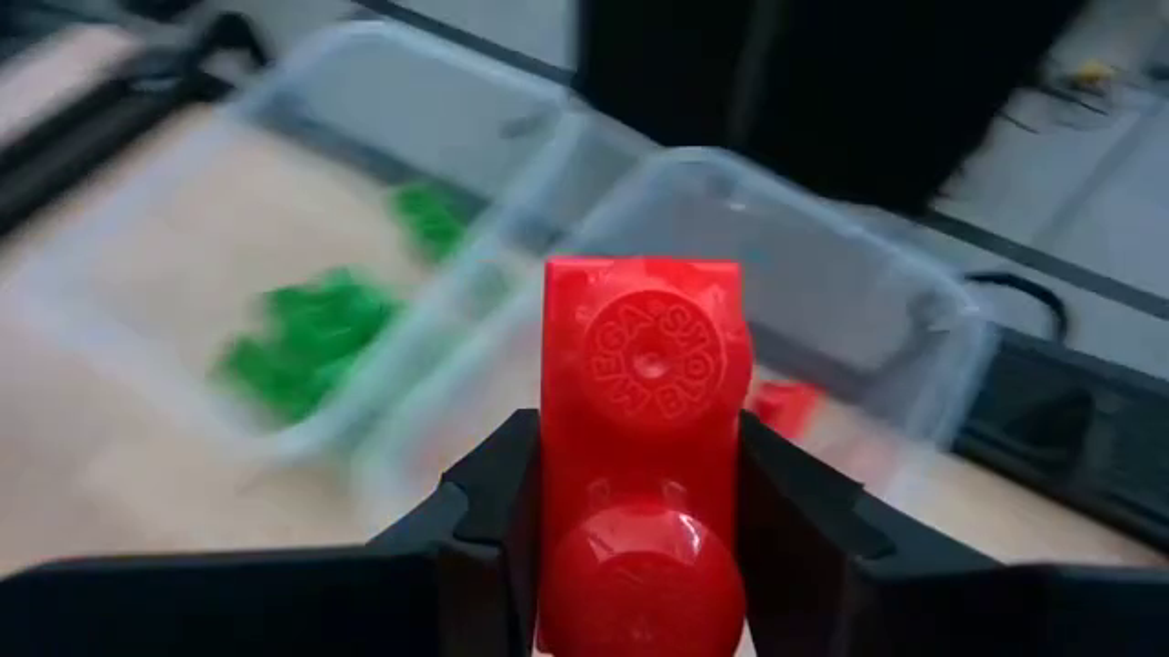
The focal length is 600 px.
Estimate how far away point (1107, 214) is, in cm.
174.5
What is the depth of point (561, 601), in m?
0.08
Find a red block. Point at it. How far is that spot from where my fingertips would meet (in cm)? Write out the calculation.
Where the fingertips would meet: pixel (643, 432), depth ≈ 10.9 cm
Red block: pixel (647, 344), depth ≈ 8.2 cm
Forward = object depth - fingertip depth = 8.2 - 10.9 = -2.7 cm
Right of the fingertips ≈ -0.2 cm
Down from the fingertips ≈ -1.7 cm
Straight-line distance = sqrt(forward^2 + right^2 + down^2) = sqrt((-2.7)^2 + (-0.2)^2 + (-1.7)^2) = 3.2 cm
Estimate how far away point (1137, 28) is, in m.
1.86
